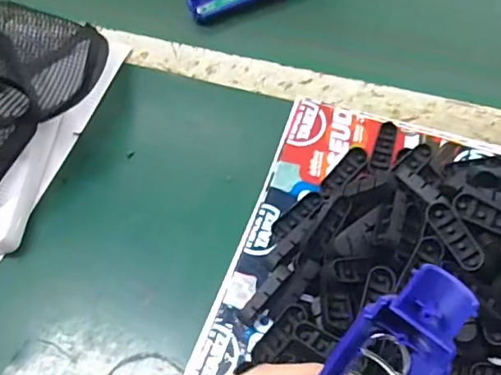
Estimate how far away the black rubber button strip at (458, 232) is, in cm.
32.4
